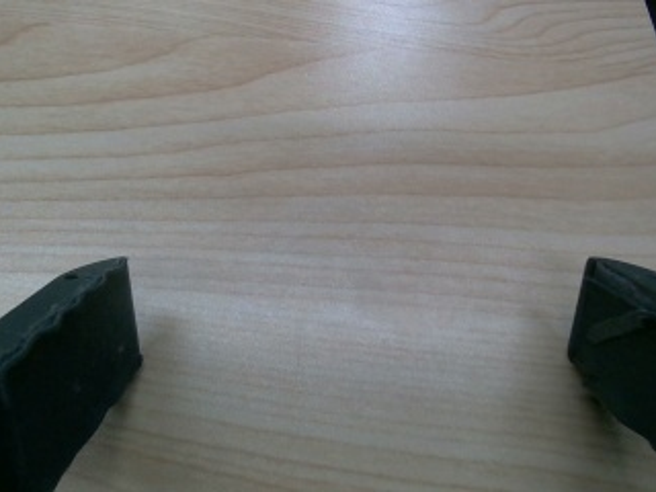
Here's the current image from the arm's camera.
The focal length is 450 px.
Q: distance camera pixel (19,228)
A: 10.9 cm, roughly.
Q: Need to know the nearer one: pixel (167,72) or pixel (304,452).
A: The nearer one is pixel (304,452).
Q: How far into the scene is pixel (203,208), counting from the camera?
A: I'd estimate 11.2 cm.
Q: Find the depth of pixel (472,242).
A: The camera is 11.0 cm from pixel (472,242).
